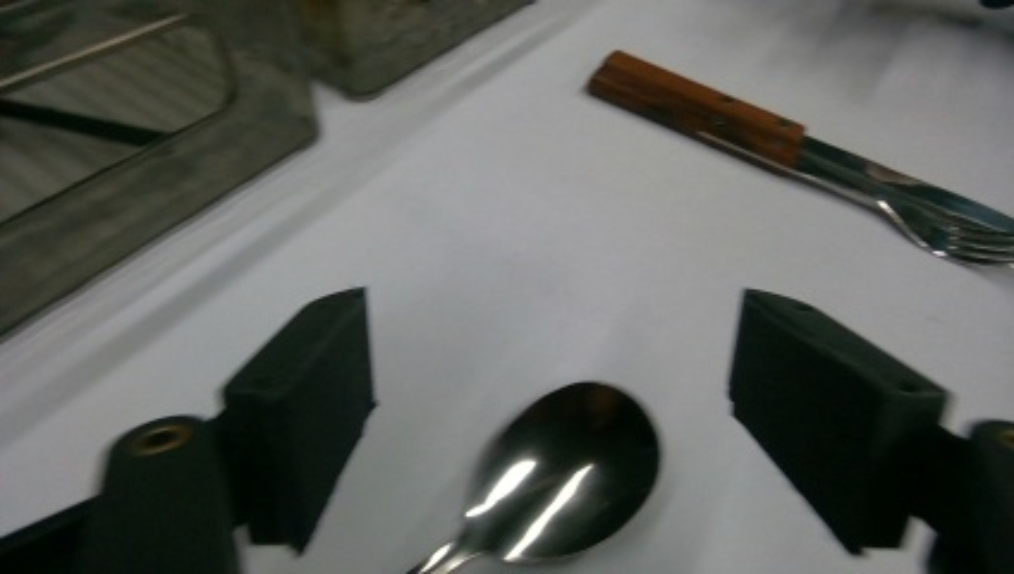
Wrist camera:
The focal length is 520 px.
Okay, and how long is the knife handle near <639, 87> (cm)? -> It measures roughly 9.5 centimetres.
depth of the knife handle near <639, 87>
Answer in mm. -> The depth is 240 millimetres.
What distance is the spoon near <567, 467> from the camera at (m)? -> 0.128 metres, roughly.
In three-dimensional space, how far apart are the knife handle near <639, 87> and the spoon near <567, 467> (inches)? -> Just about 7.2 inches.
